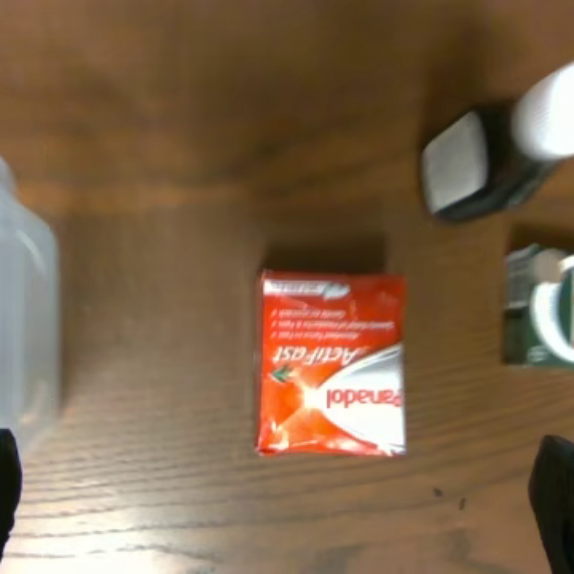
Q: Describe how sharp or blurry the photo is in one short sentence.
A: The image is rather soft, with the objects near the edges noticeably blurry.
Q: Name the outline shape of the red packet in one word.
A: Rectangle
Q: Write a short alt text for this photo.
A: A red Panadol ActiFast packet lies on a wooden surface, with a few other items partly in view around it.
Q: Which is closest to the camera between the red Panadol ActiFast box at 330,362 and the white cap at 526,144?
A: the white cap
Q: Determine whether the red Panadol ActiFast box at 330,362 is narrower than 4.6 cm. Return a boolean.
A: false
